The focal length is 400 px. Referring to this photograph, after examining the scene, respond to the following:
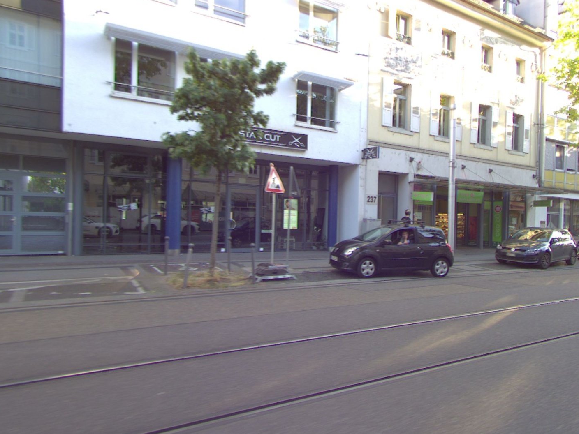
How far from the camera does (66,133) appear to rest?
1255 centimetres

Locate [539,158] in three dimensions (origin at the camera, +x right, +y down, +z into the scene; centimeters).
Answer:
(1468, -328, 2348)

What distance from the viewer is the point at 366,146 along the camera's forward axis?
1663 cm

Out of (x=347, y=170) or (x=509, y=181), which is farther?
(x=509, y=181)

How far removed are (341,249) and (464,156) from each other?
12160 mm

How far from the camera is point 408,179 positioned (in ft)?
60.0

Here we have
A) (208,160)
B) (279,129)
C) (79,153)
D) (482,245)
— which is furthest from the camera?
(482,245)

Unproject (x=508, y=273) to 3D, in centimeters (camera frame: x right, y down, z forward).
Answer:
(642, 160, 1175)

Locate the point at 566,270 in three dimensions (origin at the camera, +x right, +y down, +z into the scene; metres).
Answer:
(8.94, 1.66, 12.87)

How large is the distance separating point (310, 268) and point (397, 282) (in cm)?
292

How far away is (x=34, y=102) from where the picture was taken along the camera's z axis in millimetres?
11618

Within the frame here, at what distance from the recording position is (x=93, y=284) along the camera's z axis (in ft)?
28.2

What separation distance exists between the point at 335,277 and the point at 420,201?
1115 cm

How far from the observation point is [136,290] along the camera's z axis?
27.0 ft

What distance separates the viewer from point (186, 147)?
29.2ft

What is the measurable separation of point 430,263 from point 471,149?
11.2 metres

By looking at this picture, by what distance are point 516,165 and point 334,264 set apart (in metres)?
16.4

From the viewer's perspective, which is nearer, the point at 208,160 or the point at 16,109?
the point at 208,160

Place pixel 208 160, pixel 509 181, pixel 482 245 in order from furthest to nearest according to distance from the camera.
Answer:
1. pixel 482 245
2. pixel 509 181
3. pixel 208 160

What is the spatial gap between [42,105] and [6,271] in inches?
186

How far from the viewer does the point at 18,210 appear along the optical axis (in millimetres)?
12448

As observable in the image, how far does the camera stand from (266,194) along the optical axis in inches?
446

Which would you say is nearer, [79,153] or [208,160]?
[208,160]
